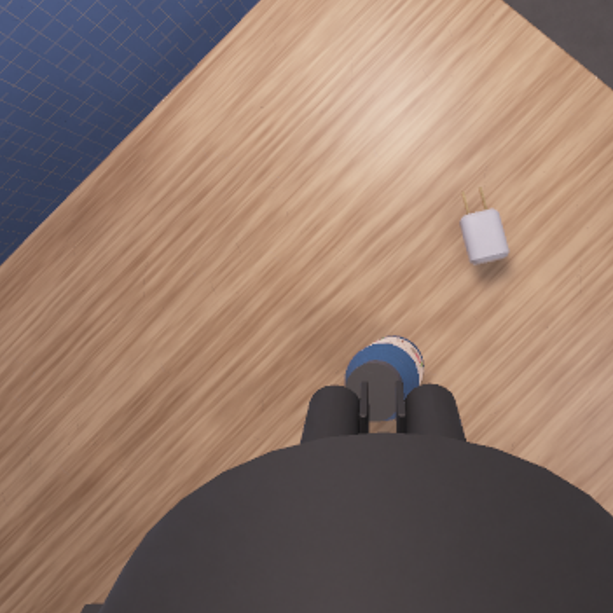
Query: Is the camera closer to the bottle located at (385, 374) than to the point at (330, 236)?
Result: yes
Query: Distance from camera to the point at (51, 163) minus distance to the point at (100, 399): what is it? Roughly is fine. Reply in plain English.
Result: Close to 28 cm.
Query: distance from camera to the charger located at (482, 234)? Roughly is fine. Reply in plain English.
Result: Somewhere near 32 cm.
